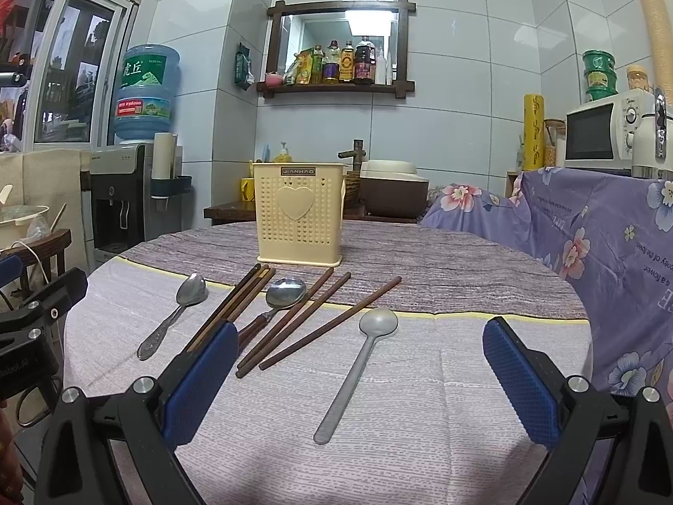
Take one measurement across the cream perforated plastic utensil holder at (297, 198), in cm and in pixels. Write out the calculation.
True span ≈ 13.5 cm
Edges: (256, 214), (342, 214)
Span in pixels = 342 - 256 = 86 px
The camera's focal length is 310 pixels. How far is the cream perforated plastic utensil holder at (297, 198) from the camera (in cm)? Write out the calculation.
Depth = focal length × true span / span in pixels = 310 × 13.5 / 86 = 48.7 cm
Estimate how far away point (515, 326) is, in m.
0.277
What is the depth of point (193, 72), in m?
1.024
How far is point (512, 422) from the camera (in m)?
0.149
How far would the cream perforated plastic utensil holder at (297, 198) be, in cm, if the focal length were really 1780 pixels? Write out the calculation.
Depth = focal length × true span / span in pixels = 1780 × 13.5 / 86 = 279.4 cm
